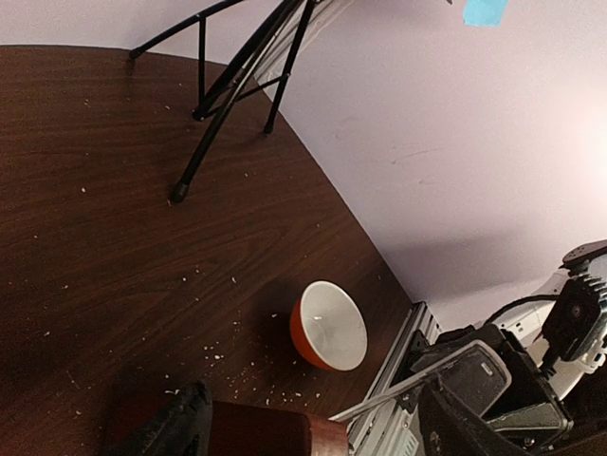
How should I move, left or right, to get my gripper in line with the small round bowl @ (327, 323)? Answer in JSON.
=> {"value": "right"}
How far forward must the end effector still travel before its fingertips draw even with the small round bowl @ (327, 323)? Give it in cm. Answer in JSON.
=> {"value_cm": 27.3}
